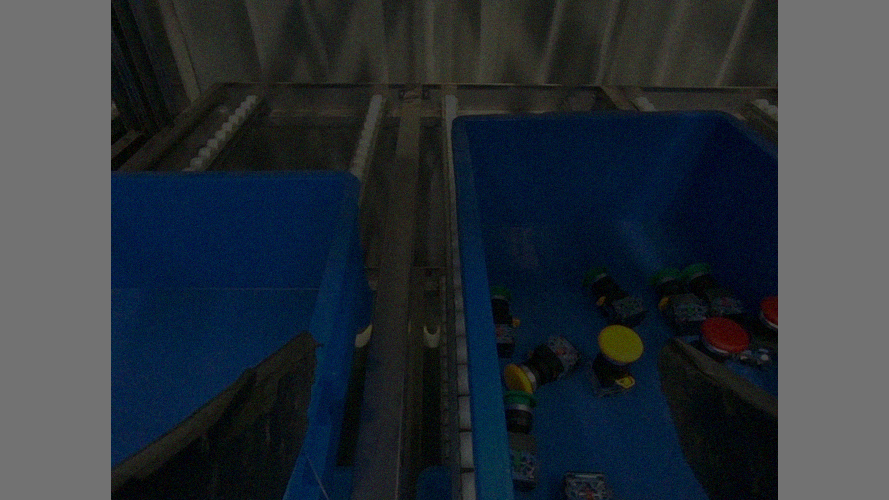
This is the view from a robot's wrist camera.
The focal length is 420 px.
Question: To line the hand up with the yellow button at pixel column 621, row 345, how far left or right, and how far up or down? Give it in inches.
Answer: Right 6.1 inches, down 7.5 inches.

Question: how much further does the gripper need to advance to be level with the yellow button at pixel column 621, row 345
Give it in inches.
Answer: Approximately 8.3 inches.

